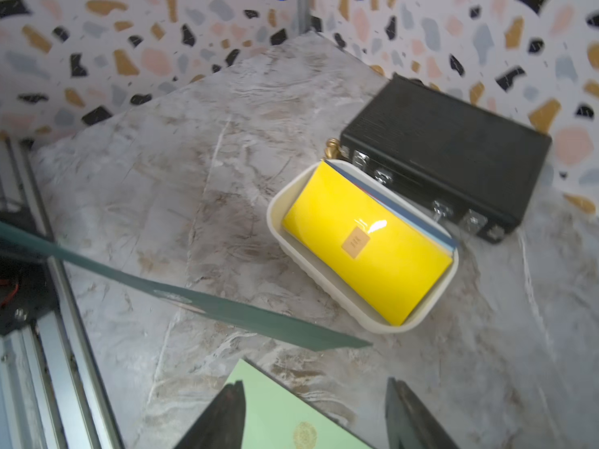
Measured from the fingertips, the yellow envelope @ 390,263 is 281 mm away.
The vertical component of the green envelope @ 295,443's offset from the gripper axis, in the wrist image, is 236 mm down.
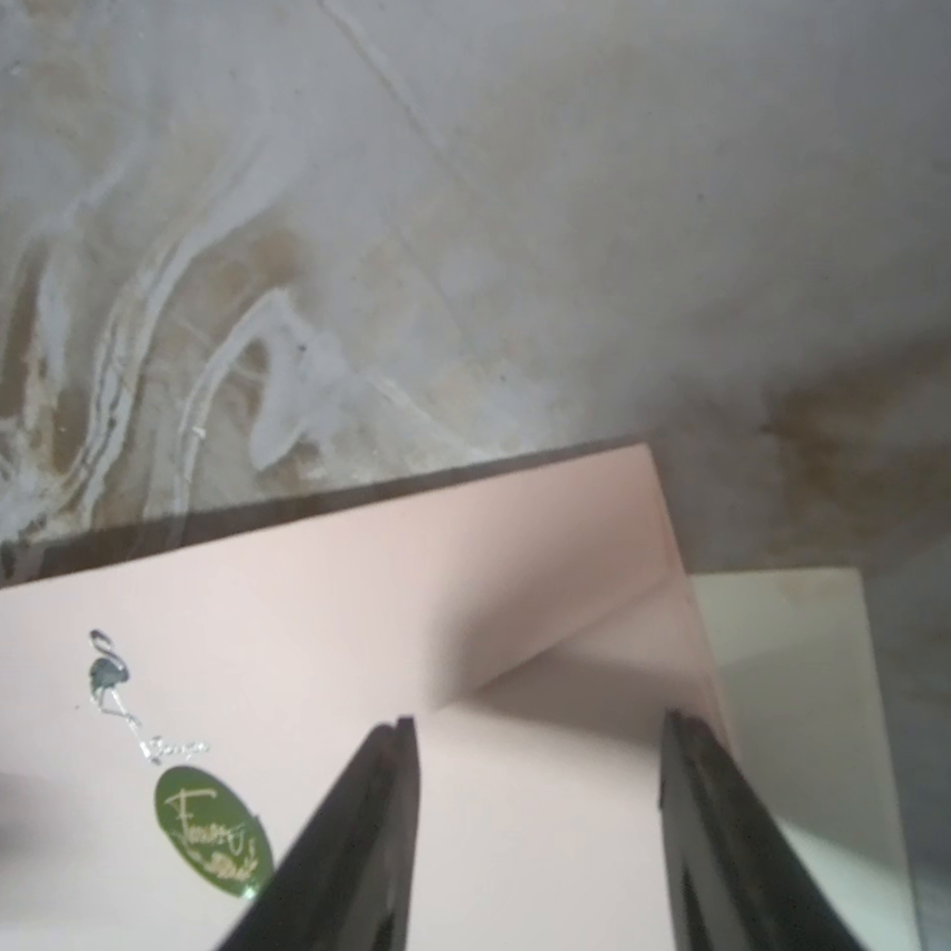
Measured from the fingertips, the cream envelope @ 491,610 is 20 mm away.
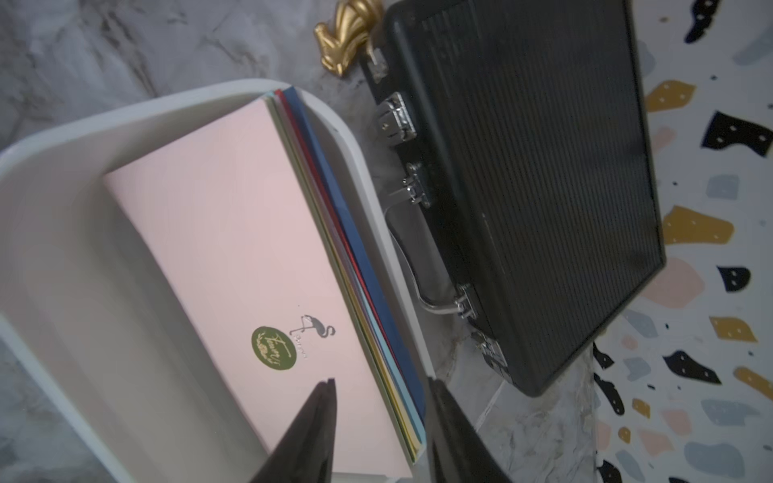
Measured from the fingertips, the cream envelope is 113 mm away.
